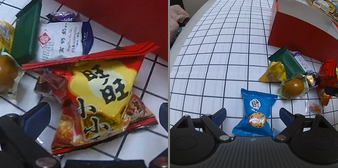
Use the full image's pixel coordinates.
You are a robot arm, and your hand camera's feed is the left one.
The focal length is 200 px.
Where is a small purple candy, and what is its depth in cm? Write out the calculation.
Location: (60, 16)
Endpoints: (46, 17), (79, 16)
Size in pixels = √((79 − 46)² + (17 − 16)²) = 33 px
Real size ≈ 4.0 cm
Distance from the camera = focal length × real size / size in pixels = 200 × 4.0 / 33 = 24.2 cm
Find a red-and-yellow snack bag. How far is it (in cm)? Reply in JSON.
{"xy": [102, 87], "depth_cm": 13.9}
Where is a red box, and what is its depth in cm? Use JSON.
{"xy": [152, 15], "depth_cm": 17.8}
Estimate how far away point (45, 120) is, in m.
0.124
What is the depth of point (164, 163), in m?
0.056
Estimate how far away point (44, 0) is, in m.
0.270
